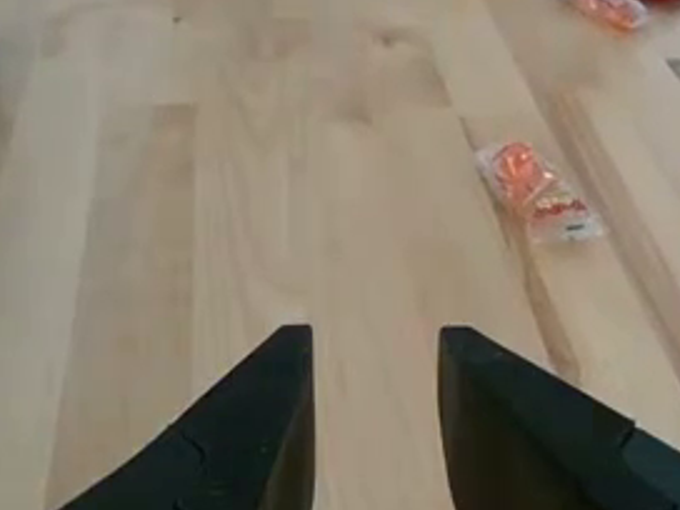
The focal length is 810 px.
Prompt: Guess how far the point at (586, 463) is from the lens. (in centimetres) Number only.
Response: 6.8

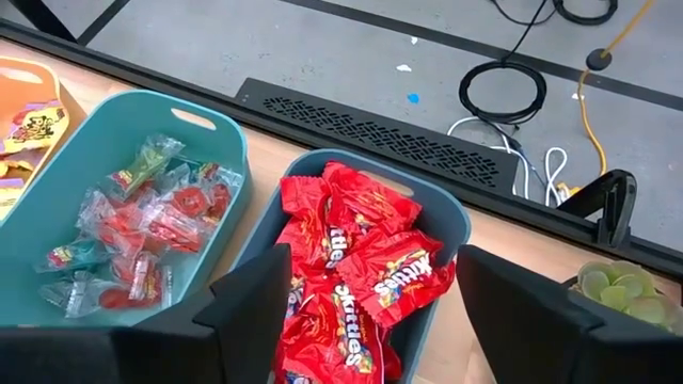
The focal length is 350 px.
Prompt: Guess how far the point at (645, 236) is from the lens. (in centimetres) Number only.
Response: 114.8

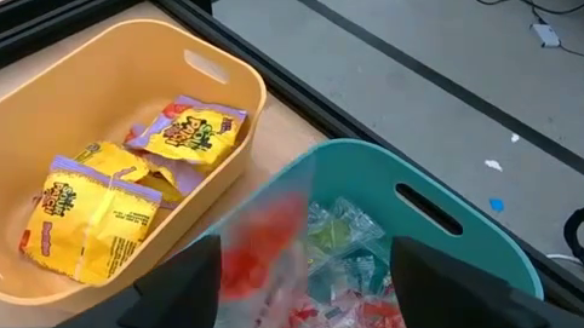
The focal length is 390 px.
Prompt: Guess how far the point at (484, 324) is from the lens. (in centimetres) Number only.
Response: 6.8

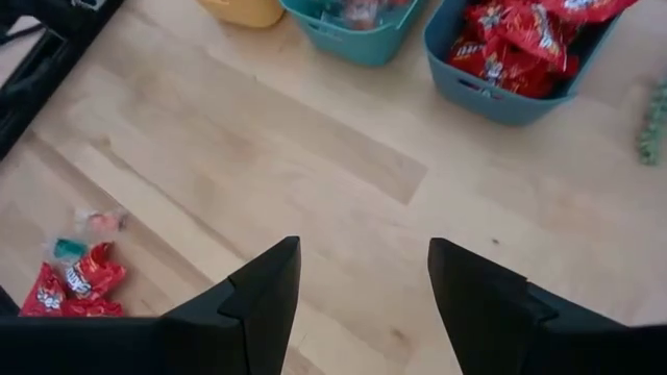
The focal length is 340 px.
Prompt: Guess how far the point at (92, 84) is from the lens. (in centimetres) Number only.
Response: 51.3

